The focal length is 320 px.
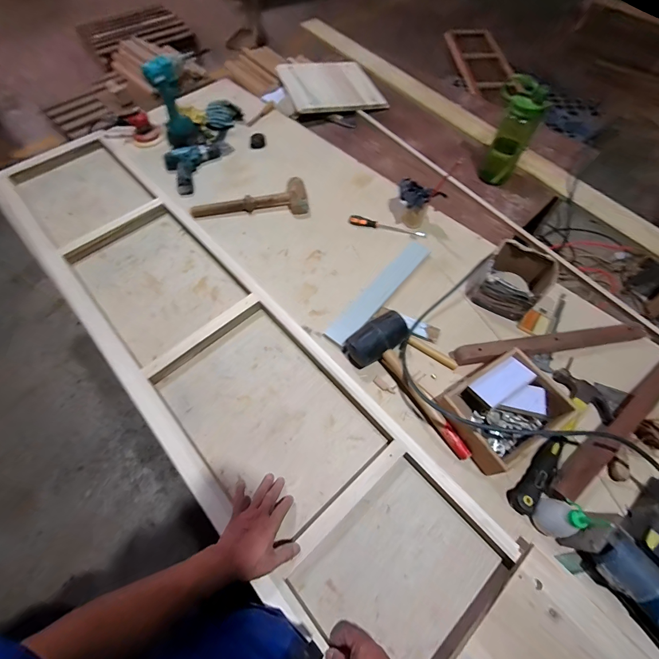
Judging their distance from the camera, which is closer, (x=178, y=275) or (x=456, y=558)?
(x=456, y=558)

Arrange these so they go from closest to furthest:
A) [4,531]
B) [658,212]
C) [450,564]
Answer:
[450,564] < [4,531] < [658,212]

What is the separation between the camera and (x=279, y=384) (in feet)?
2.430

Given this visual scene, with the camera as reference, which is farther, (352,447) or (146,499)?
(146,499)

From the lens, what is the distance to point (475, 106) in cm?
124.6

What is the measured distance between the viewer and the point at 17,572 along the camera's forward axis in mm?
1140

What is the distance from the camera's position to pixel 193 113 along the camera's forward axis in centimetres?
118.1

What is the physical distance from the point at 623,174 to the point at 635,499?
2.173 meters

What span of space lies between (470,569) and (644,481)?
397 millimetres

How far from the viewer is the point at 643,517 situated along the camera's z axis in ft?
1.874

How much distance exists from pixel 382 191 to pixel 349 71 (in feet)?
2.121

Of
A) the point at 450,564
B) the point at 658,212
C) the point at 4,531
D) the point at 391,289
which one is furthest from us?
the point at 658,212

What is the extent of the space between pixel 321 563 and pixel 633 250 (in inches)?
79.88

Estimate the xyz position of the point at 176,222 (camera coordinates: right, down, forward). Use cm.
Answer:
(-45.9, -31.9, 97.3)

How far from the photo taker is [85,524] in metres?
1.238

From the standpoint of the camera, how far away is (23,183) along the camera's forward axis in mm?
1037

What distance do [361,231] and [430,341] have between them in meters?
0.392

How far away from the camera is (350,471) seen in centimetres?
64.7

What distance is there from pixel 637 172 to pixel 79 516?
326.6cm

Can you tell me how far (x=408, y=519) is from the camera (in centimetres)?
61.0

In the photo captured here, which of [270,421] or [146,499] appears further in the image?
[146,499]

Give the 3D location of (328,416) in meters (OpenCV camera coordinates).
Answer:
(-0.003, 0.193, 0.704)

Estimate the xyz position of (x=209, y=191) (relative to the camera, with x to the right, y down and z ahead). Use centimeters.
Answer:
(-38.8, -44.5, 105.5)
